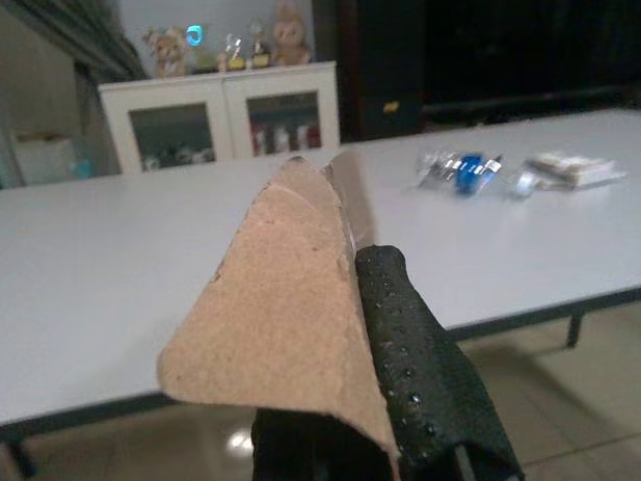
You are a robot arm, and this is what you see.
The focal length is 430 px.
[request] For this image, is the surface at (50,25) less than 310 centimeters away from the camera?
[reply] Yes.
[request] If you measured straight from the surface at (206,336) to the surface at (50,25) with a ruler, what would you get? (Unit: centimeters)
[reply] Roughly 161.5 centimeters.
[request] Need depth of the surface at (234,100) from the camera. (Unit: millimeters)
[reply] Roughly 1244 millimeters.
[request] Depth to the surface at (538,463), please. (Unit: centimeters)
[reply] Roughly 89.7 centimeters.
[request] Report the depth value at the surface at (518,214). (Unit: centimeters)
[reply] Roughly 47.1 centimeters.
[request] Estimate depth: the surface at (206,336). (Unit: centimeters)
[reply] Roughly 6.7 centimeters.
